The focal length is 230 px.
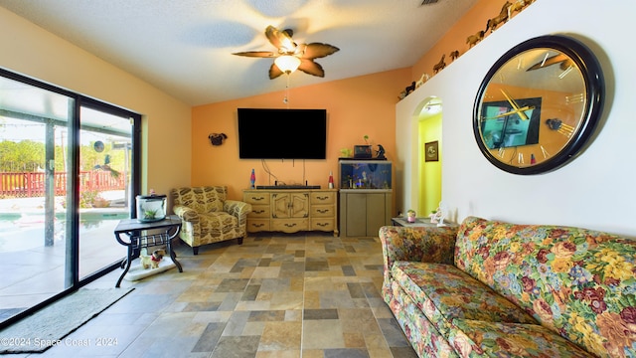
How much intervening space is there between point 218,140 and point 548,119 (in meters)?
4.32

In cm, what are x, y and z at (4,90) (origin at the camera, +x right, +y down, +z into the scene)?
(-234, -66, 170)

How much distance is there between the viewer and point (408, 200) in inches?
148

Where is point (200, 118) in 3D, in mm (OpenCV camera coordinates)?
(-2183, -1114, 4219)

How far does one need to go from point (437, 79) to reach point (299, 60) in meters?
1.70

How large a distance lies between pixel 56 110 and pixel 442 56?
14.3 ft

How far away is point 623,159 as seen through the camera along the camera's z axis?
115 centimetres

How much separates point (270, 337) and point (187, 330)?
62 centimetres

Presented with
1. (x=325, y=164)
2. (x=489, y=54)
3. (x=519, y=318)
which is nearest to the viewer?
(x=519, y=318)

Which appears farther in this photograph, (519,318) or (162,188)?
(162,188)

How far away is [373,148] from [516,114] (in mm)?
2708

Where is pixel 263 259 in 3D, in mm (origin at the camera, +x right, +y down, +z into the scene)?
(-710, 1049, 2984)

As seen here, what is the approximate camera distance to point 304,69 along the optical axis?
8.52ft

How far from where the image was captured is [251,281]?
2369 millimetres

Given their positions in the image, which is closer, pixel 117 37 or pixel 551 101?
pixel 551 101

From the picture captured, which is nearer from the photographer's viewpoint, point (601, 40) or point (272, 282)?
point (601, 40)

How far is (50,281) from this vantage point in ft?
6.94

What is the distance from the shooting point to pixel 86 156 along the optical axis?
2.40 meters

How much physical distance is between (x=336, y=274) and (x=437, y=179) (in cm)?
277

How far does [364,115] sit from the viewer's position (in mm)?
4383

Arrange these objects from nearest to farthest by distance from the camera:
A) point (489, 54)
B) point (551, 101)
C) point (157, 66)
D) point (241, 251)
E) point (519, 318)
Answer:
point (519, 318) → point (551, 101) → point (489, 54) → point (157, 66) → point (241, 251)

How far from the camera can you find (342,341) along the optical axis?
1.54m

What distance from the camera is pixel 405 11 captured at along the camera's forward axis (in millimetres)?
2520
